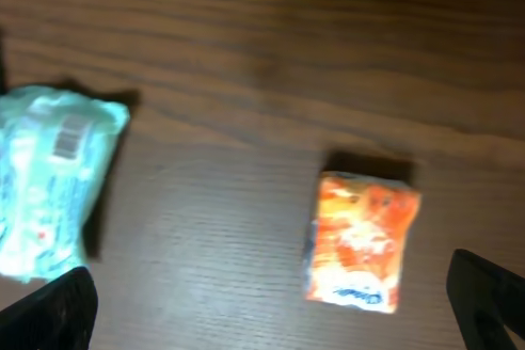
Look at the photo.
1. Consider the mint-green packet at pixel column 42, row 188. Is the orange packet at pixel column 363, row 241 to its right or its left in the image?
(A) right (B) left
A
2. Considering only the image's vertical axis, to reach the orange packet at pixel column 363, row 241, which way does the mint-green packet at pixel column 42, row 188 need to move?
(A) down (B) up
A
